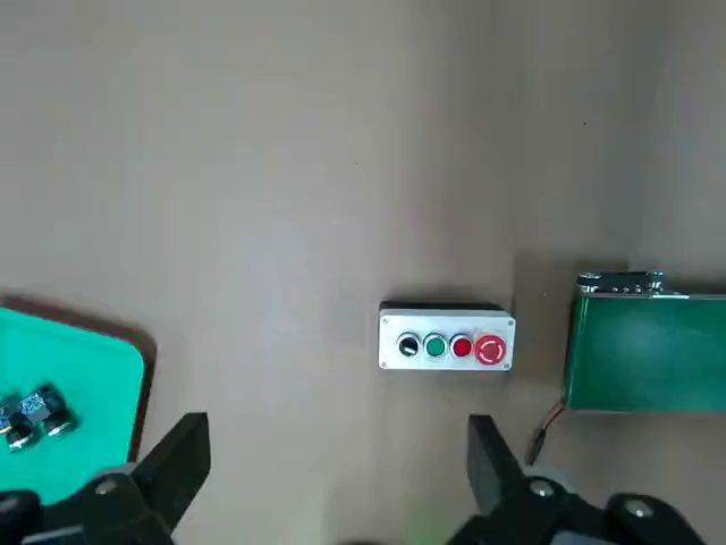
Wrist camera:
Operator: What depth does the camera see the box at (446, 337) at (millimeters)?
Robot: The camera is 553 millimeters from the box at (446, 337).
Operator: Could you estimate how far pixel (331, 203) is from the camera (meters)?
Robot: Estimated at 0.589 meters.
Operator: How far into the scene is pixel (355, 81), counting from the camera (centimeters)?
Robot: Close to 55.6 centimeters.
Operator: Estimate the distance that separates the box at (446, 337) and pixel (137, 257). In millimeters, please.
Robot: Approximately 433 millimeters.
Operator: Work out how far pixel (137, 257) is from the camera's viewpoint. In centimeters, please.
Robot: The depth is 60.6 centimeters.
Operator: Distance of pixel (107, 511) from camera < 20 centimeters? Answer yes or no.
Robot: Yes
